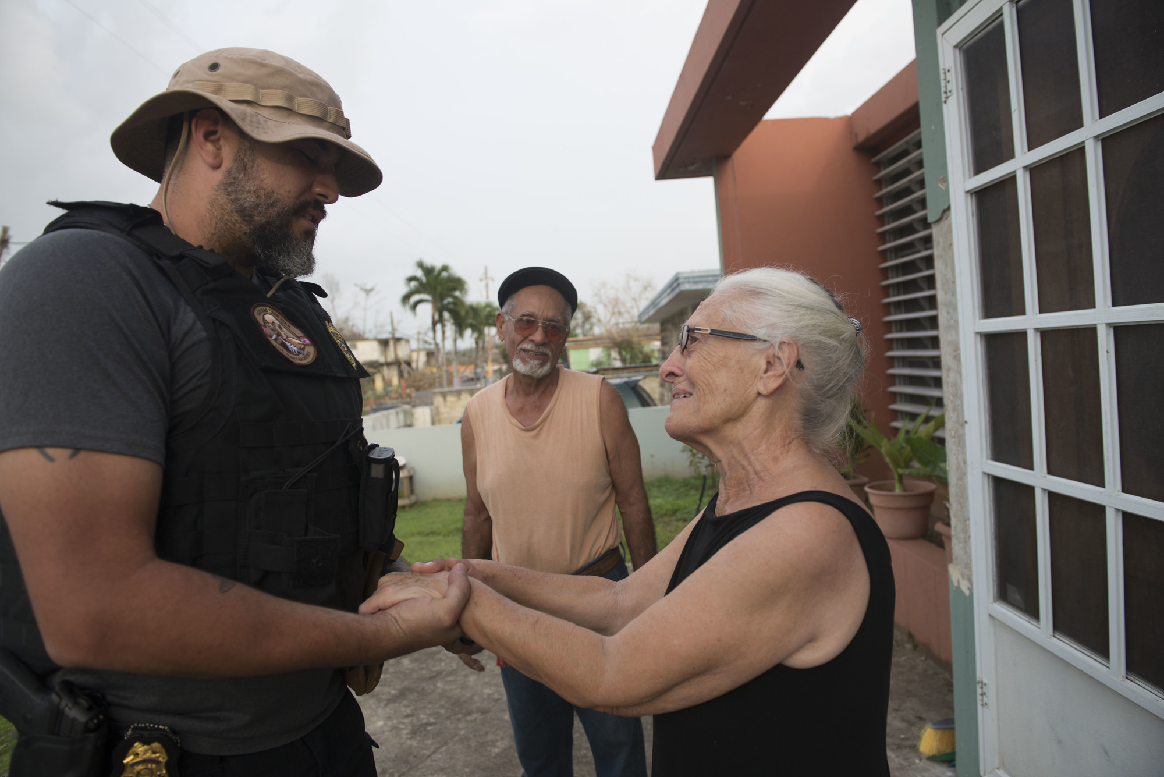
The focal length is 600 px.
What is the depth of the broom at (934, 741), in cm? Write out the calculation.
Edge pixels: (946, 717), (946, 761)
Real size ≈ 19.9 cm
Apparent size = 761 − 717 = 44 px
Depth = focal length × real size / apparent size = 600 × 19.9 / 44 = 271.4 cm
